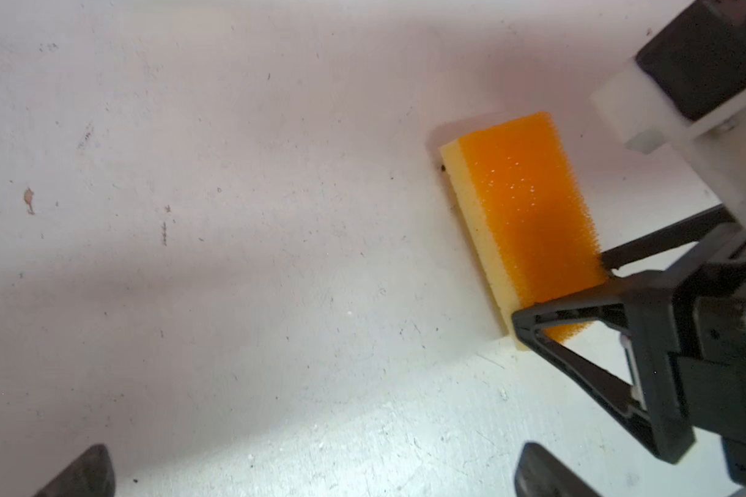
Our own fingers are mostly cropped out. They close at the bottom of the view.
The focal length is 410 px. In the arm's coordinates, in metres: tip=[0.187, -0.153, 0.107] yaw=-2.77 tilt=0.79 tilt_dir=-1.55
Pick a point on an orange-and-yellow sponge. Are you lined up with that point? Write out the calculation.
Orange-and-yellow sponge: at (519, 198)
Where the gripper would land if lowered vertically: (237, 417)
Offset right in the image ≈ 0.143 m
Offset up in the image ≈ 0.101 m
Image right, in the arm's axes = (cos(yaw), sin(yaw)) = (cos(-2.77), sin(-2.77)) = (-0.932, -0.363)
Image up, in the arm's axes = (-sin(yaw), cos(yaw)) = (0.363, -0.932)
Move = offset right · image right + offset up · image up = 0.143 · (-0.932, -0.363) + 0.101 · (0.363, -0.932) = (-0.097, -0.146) m
Goal = tip + move = (0.187, -0.153) + (-0.097, -0.146) = (0.090, -0.299) m
Distance to move = √((-0.097)² + (-0.146)²) = 0.175 m
Lined up (within 0.02 m)? 0.175 ≥ 0.02, so no
